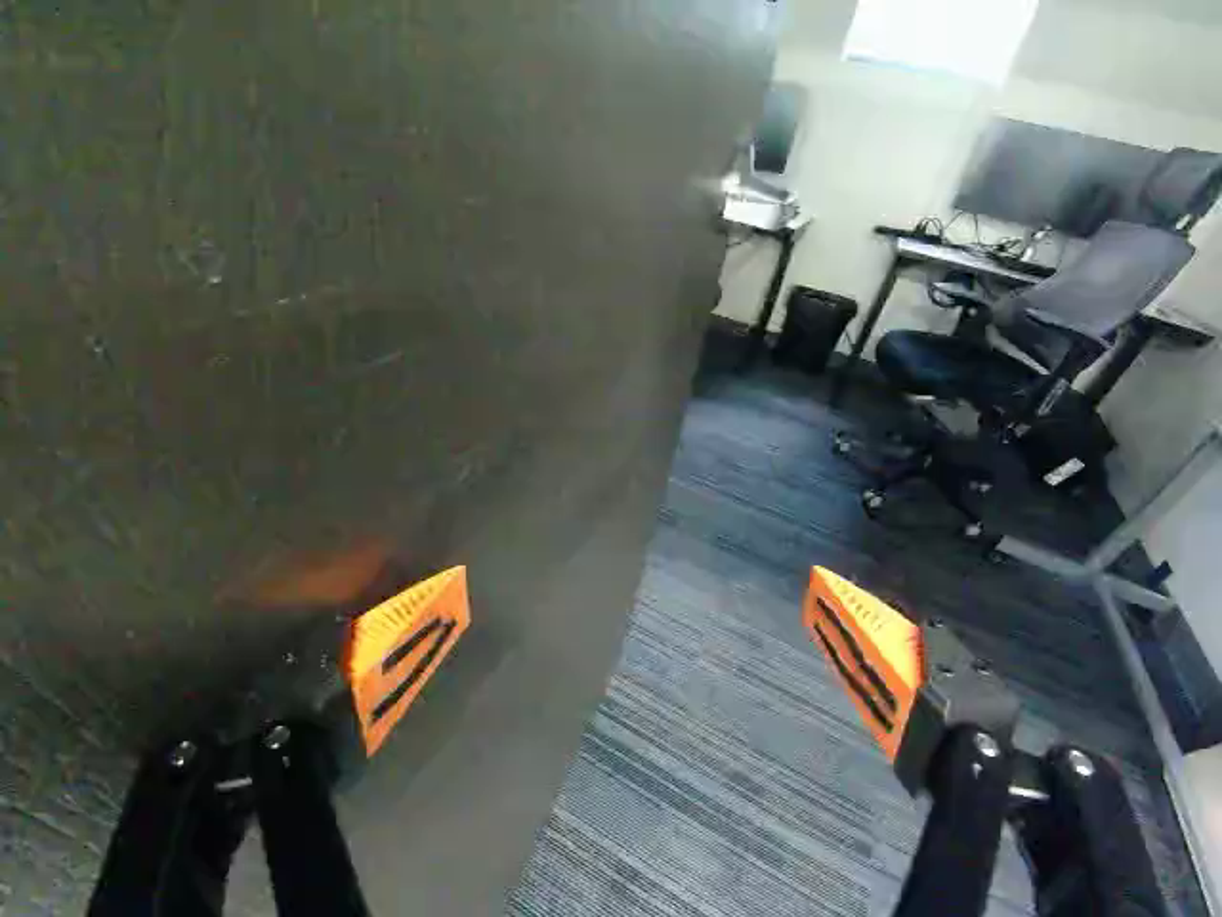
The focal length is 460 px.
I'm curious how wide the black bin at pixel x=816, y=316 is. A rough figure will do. 1 ft.
